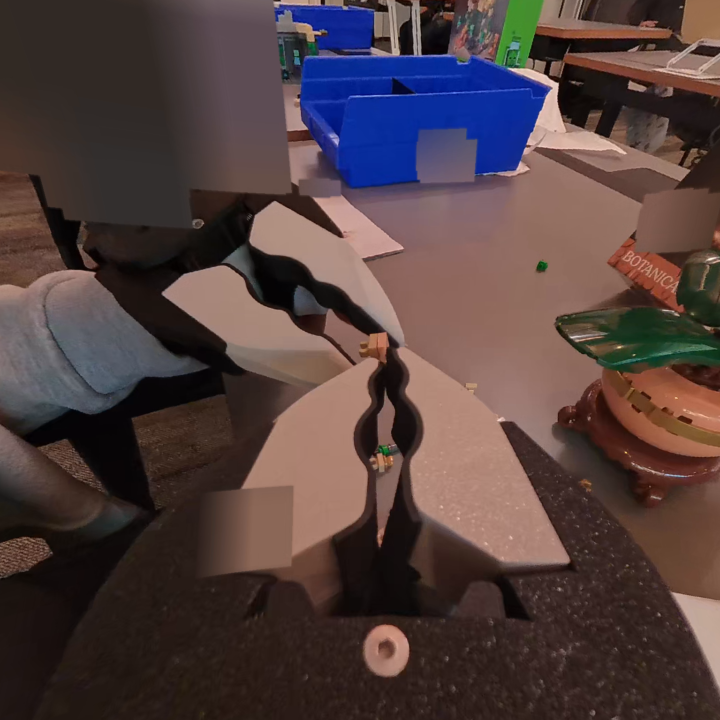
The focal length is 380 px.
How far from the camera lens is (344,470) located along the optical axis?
0.079 metres

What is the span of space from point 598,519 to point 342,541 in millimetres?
48

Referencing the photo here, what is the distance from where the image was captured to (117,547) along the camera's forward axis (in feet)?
1.017

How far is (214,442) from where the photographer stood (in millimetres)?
1076

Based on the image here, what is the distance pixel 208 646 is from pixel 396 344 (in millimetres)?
115

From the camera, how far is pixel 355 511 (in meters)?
0.070

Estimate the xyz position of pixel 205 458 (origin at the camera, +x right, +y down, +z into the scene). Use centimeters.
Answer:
(-41.0, 27.0, 103.8)

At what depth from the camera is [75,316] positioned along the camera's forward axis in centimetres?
24.8

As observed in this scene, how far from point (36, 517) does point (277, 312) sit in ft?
0.872

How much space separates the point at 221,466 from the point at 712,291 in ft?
0.754

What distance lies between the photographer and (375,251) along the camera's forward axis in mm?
401

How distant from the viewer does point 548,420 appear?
0.239 metres

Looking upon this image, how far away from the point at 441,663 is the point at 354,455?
0.145 ft

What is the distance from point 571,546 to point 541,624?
0.052 ft

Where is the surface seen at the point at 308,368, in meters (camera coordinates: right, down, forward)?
(-0.019, 0.004, 0.145)

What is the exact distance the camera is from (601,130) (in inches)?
84.42

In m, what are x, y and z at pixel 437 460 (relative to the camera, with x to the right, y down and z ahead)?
(0.017, 0.022, 0.080)

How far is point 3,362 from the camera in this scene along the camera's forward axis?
0.252 metres
